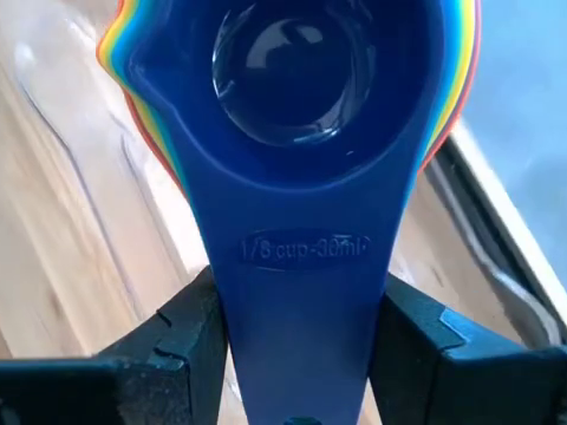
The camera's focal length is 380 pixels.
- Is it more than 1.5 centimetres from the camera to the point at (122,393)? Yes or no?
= yes
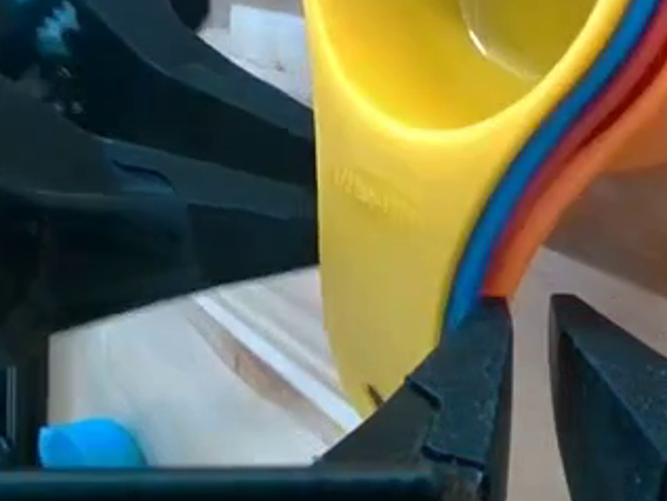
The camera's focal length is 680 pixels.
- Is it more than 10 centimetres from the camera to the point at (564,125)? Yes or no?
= no
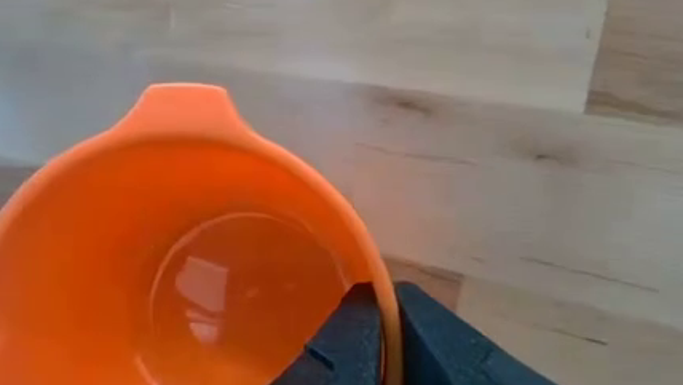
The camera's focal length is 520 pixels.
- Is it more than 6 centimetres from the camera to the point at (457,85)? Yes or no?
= yes
